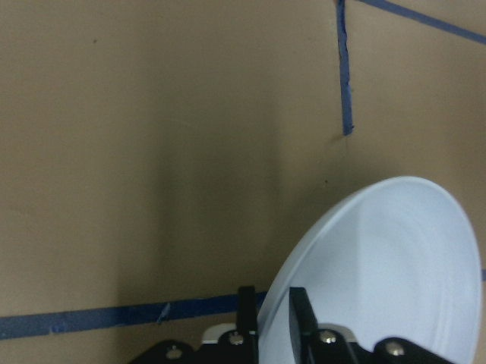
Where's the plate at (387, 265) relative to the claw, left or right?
right
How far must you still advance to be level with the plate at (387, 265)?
8.3 cm
